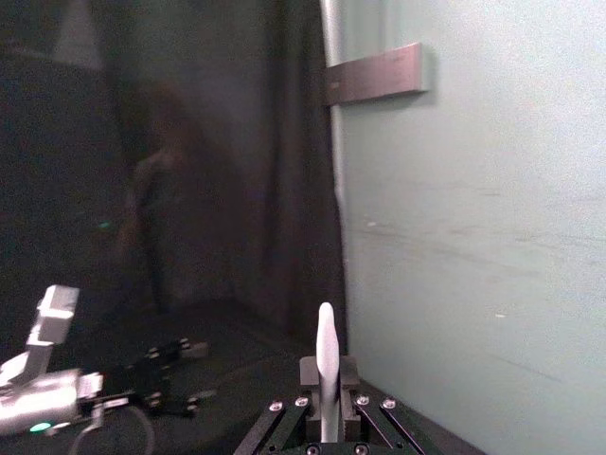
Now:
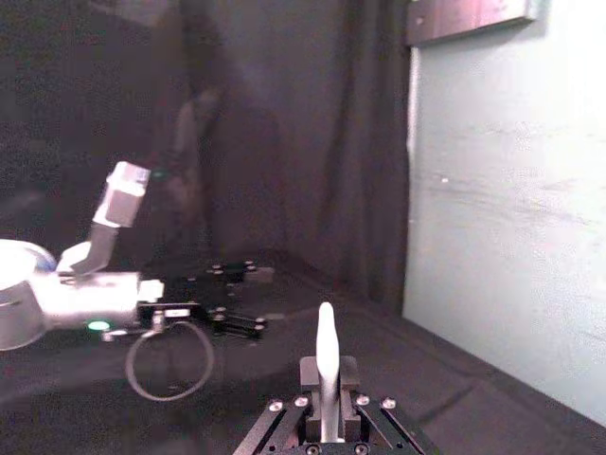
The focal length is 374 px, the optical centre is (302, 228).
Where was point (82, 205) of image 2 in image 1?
[23, 280]
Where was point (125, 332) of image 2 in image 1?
[68, 423]
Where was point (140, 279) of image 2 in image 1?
[79, 375]
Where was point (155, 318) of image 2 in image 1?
[95, 412]
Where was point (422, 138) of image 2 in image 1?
[350, 186]
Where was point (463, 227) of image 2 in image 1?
[391, 265]
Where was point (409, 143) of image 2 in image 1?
[338, 191]
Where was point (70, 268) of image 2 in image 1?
[8, 382]
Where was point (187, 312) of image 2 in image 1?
[125, 400]
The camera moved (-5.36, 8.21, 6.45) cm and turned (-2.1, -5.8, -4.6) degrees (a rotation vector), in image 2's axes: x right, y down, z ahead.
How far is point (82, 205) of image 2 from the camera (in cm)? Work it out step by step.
Match in image 1: (23, 280)
Lens distortion: small
Corrected for the turn = (23, 280) rotated by (2.1, 5.8, 4.6) degrees = (76, 244)
Shift in y = 244 - 205 = 39 px
Pixels from centre = 244 - 228 = 16 px
Depth = (focal length · move down - pixels from centre · move ahead) / shift = (374 · 8.21 - 16 · 6.45) / 39 = (3070.54 - 103.2) / 39 = 2967.34 / 39 = 76.1 cm
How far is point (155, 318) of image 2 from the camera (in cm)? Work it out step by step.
Match in image 1: (95, 412)
Lens distortion: small
Corrected for the turn = (95, 412) rotated by (2.1, 5.8, 4.6) degrees = (132, 372)
Shift in y = 372 - 318 = 54 px
Pixels from centre = 372 - 228 = 144 px
Depth = (focal length · move down - pixels from centre · move ahead) / shift = (374 · 8.21 - 144 · 6.45) / 54 = (3070.54 - 928.8) / 54 = 2141.74 / 54 = 39.7 cm
